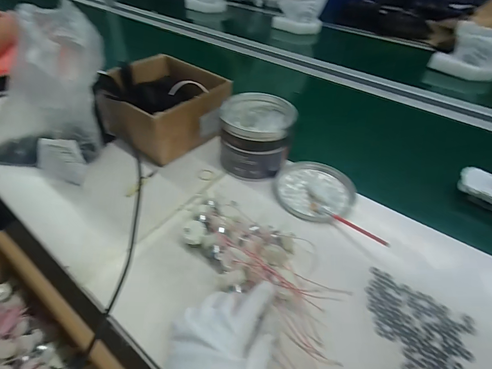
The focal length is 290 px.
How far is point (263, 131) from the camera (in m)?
0.470
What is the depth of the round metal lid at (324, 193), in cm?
49.7
